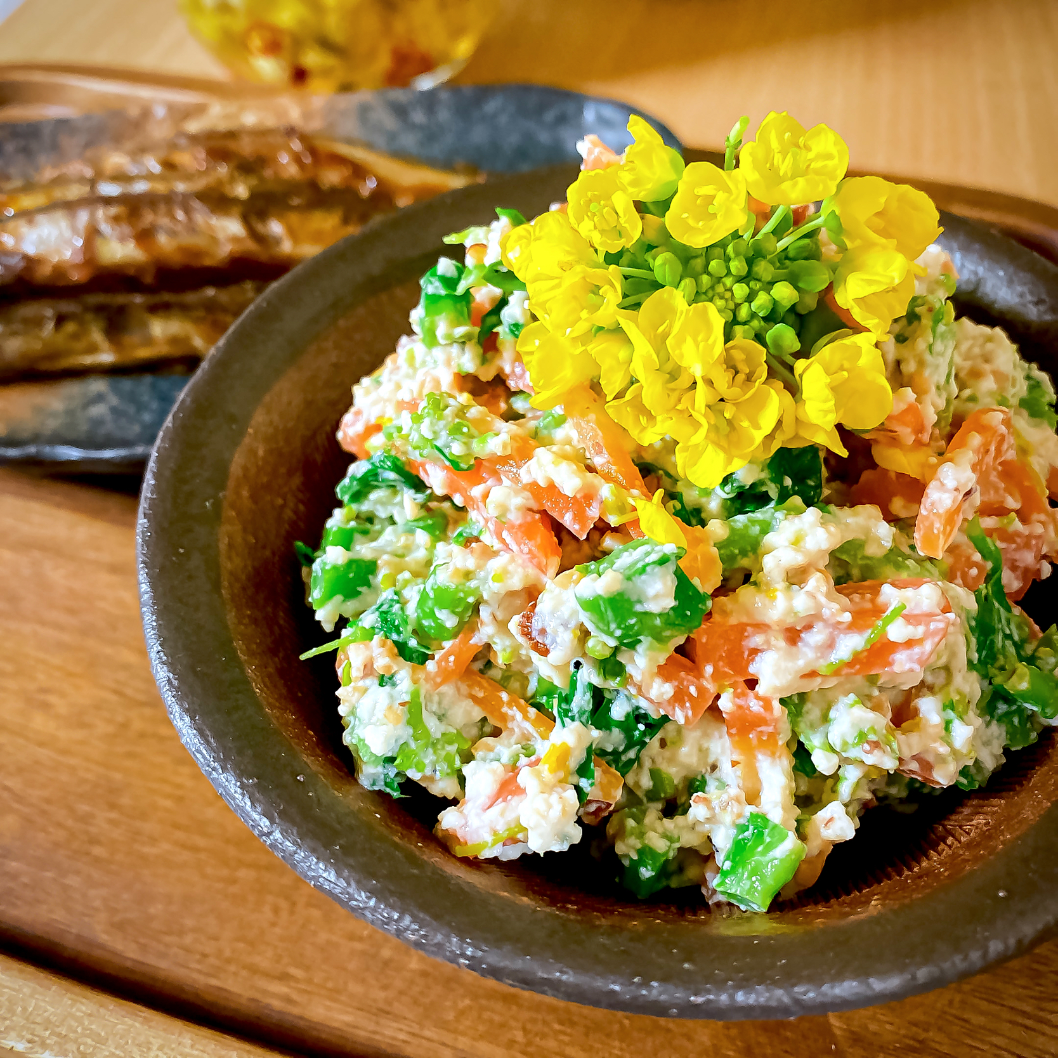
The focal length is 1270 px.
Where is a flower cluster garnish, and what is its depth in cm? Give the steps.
Pixel: (722, 291)
Edges: (531, 310), (918, 269)
Size in the image = √((918 - 531)² + (310 - 269)²) = 389 px
Physical size ≈ 4.3 cm
Depth = focal length · physical size / size in the image = 1270 · 4.3 / 389 = 14.0 cm
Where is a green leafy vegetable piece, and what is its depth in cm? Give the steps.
Pixel: (636, 594)
Edges: (574, 589), (710, 602)
Size in the image = √((710 - 574)² + (602 - 589)²) = 137 px
Physical size ≈ 1.5 cm
Depth = focal length · physical size / size in the image = 1270 · 1.5 / 137 = 13.9 cm
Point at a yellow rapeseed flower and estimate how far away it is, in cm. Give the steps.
Pixel: (842, 391)
Edges: (814, 443), (871, 335)
Size in the image = √((871 - 814)² + (443 - 335)²) = 122 px
Physical size ≈ 1.3 cm
Depth = focal length · physical size / size in the image = 1270 · 1.3 / 122 = 13.5 cm
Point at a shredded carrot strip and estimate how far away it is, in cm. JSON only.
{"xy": [453, 658], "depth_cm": 15.1}
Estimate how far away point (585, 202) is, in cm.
14.1
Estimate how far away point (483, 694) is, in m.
0.152
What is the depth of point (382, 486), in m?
0.172
